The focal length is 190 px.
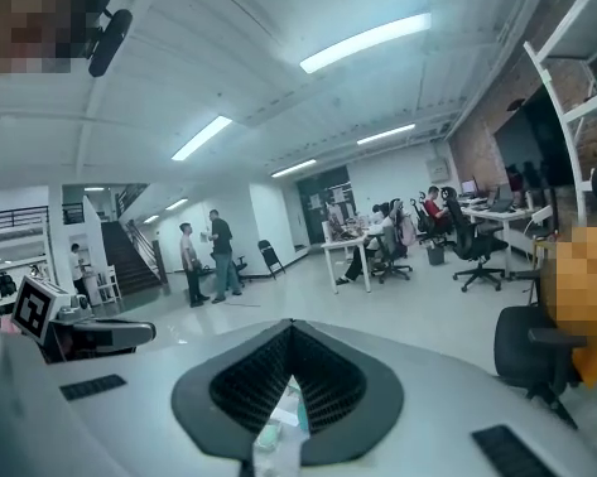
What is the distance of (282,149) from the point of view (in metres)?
4.032

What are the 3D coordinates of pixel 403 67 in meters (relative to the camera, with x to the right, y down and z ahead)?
(1.421, -2.263, 1.815)

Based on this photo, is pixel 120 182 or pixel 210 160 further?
pixel 210 160

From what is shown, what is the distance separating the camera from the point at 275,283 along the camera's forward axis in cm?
392.2

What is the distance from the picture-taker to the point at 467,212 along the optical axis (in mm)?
2512

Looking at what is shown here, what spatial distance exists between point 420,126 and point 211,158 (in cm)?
464.2

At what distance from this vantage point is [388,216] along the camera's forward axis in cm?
266.5

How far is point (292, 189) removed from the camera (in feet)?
18.033

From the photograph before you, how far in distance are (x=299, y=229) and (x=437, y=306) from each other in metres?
4.069

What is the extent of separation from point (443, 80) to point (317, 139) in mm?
2678

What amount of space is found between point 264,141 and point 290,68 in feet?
6.133

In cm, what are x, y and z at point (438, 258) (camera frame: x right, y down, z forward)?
(226.7, 33.6, 270.5)

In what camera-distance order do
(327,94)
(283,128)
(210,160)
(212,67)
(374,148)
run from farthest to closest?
1. (374,148)
2. (210,160)
3. (283,128)
4. (327,94)
5. (212,67)

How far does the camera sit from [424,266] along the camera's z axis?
9.205 feet

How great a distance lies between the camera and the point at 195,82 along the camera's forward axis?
1531mm

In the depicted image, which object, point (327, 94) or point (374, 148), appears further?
point (374, 148)

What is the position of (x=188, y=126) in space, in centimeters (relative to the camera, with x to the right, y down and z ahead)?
(-159.9, -161.7, 228.6)

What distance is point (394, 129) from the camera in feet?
10.126

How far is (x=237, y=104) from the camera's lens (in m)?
2.126

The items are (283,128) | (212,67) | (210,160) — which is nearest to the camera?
(212,67)

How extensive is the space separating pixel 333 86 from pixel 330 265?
2.346 metres

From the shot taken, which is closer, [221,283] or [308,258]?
[221,283]

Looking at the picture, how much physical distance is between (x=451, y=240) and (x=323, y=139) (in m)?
3.520
